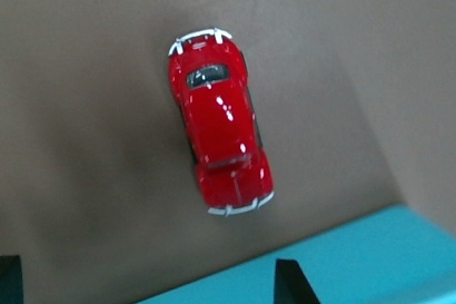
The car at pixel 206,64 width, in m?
about 0.041 m

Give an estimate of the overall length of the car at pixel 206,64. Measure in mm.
about 117 mm

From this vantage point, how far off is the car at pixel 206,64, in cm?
about 24.7 cm

